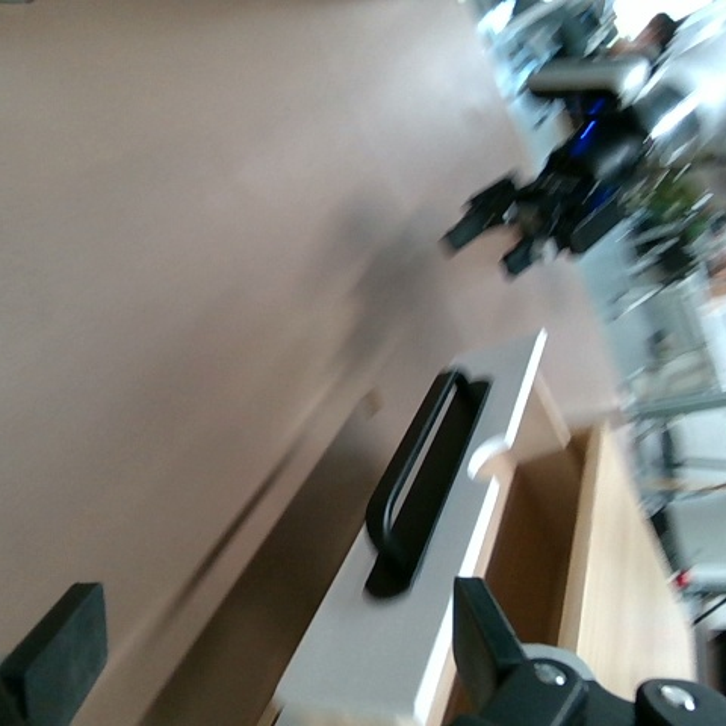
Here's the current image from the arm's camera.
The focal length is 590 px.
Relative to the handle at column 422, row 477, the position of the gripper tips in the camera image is lower.
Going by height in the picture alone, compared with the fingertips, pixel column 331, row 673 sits lower.
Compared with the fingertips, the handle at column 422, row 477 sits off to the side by 7.1 cm to the right.
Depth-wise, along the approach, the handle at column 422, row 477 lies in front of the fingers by 18.0 cm.
